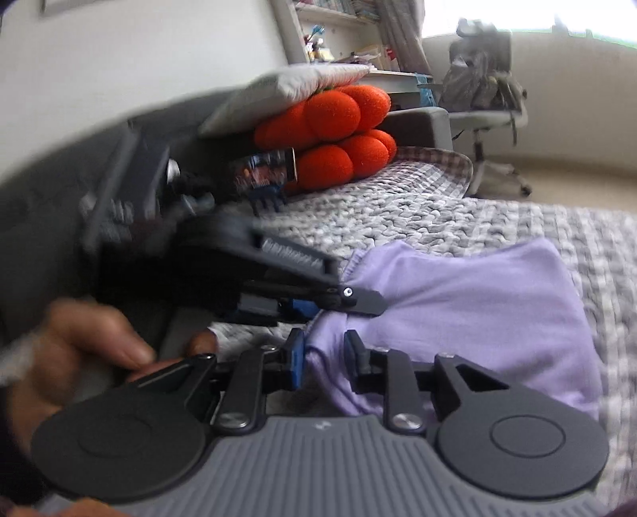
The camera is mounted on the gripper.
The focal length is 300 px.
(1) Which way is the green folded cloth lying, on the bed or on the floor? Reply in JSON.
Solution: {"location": "on the bed", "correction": "the folded cloth is light purple, not green"}
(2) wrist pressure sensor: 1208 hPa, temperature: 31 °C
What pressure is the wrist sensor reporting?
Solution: 1208 hPa
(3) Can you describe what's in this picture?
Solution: A gripper with dark jaws reaches towards a folded cloth on a bed with a checked cover, with a hand and another gripper on the left and cushions and a chair further back.
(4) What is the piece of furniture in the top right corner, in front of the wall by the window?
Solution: It is an office chair on wheels.
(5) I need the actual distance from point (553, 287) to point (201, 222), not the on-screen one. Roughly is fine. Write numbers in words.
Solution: two hundred fourteen millimetres
